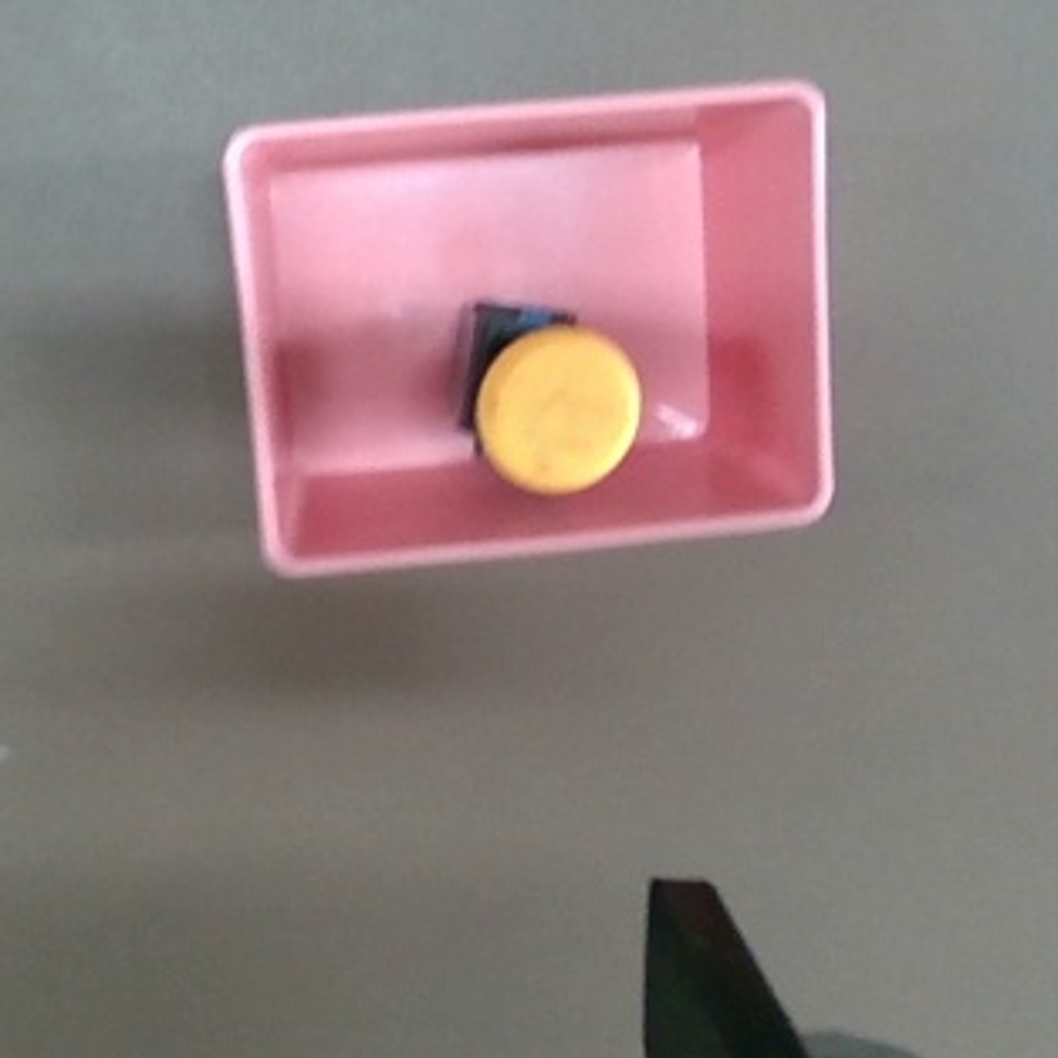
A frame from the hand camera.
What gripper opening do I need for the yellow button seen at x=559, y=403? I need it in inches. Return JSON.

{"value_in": 1.5}

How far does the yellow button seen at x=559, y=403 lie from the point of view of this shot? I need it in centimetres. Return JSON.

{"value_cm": 31.0}

